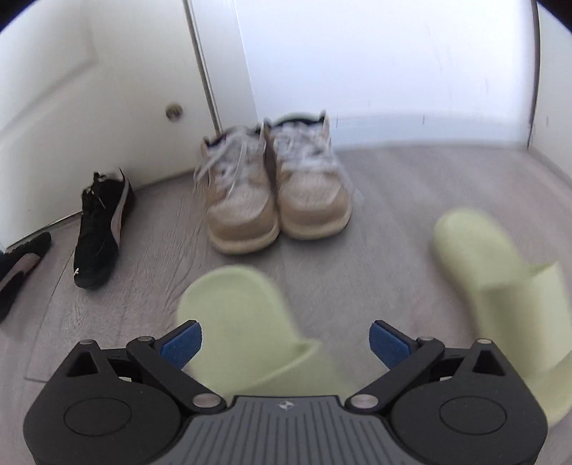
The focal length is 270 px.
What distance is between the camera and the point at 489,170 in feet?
1.409

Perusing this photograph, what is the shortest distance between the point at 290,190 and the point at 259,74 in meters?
0.247

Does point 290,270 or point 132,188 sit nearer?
point 290,270

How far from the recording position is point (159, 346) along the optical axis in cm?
9.0

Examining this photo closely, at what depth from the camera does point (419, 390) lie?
0.056 metres

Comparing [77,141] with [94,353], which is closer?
[94,353]

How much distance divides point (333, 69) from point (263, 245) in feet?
1.139

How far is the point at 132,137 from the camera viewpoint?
1.333 ft

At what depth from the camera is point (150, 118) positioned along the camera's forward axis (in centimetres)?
38.9

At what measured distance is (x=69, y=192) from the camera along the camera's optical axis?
17.58 inches

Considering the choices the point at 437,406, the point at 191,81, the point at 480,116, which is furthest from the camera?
the point at 480,116

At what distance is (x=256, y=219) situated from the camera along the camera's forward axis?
0.989 feet

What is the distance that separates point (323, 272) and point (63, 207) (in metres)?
0.626

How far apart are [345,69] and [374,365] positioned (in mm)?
465

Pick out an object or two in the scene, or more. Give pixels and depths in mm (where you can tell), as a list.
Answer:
- matching green slide (501,272): 246 mm
- pale green slide (232,304)

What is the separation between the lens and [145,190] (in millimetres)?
479

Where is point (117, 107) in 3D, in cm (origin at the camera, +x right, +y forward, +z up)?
(-31.2, 35.7, 28.0)

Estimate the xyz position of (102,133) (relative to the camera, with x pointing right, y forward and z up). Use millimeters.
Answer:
(-361, 384, 244)
